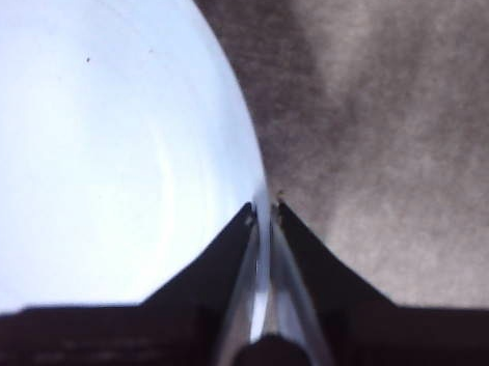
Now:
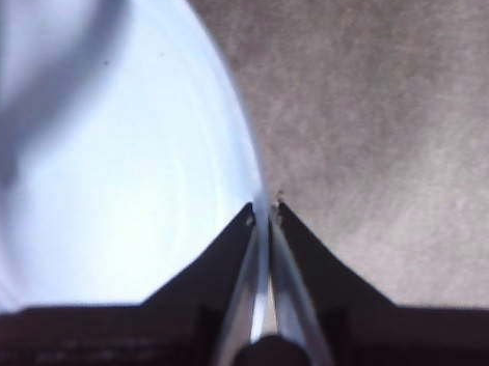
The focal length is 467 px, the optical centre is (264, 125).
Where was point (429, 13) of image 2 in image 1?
[312, 21]
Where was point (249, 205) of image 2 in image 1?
on the gripper
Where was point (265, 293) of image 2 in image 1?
moved
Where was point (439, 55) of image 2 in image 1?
[323, 88]
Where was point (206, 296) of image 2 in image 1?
on the gripper
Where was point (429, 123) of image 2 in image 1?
[303, 186]
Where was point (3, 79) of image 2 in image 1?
out of view
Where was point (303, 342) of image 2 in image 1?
on the gripper
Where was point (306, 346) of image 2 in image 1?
on the gripper
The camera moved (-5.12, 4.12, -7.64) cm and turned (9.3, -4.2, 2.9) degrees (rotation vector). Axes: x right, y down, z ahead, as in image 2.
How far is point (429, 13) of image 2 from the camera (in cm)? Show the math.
Match in image 1: (312, 21)
Lens distortion: small
Corrected for the turn = (312, 21) rotated by (-9.3, 4.2, -2.9) degrees = (342, 95)
Shift in x = 342 − 429 = -87 px
Pixels from centre = 342 − 264 = 78 px
Depth = (focal length × move right − pixels from centre × move ahead) ÷ shift = (467 × (-5.12) − 78 × (-7.64)) ÷ (-87) = (-2391.04 − (-595.92)) ÷ (-87) = -1795.12 ÷ (-87) = 20.6 cm
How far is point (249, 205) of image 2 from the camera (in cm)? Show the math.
Match in image 1: it moves with the camera, so can't triangulate
Estimated depth ≈ 12.5 cm
